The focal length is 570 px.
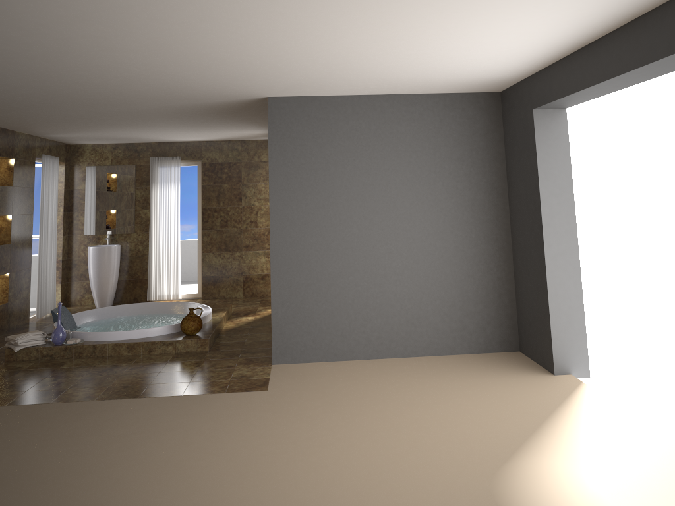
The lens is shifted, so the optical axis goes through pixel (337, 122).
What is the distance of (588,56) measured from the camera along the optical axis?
3990mm

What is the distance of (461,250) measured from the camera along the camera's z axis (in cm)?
548

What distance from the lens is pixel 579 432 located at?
3534 mm

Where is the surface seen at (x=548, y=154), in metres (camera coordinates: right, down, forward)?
(1.82, 0.28, 4.90)

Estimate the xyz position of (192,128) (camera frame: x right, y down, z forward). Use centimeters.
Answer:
(-194, 8, 765)

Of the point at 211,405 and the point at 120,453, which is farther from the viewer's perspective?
the point at 211,405

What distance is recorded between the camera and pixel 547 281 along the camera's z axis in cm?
475

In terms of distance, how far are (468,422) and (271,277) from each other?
2.23 metres

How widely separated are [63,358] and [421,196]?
12.8ft

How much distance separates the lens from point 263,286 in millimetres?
9005

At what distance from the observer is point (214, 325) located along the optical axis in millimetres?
6436

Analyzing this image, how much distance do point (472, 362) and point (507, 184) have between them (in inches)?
66.1

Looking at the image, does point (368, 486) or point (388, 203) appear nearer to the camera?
point (368, 486)

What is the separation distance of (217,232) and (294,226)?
4.03 metres

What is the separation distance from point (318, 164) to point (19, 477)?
3.23m

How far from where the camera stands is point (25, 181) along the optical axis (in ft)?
24.8

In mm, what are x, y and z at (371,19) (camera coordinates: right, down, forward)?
(195, -589, 3270)

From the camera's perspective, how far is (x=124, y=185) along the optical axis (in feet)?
29.8

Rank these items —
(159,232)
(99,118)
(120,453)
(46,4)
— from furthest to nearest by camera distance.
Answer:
1. (159,232)
2. (99,118)
3. (120,453)
4. (46,4)

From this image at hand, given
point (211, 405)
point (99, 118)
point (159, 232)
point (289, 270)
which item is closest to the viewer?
point (211, 405)

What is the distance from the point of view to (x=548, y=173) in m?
4.88

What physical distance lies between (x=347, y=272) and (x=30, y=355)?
130 inches

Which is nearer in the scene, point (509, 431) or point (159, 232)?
point (509, 431)
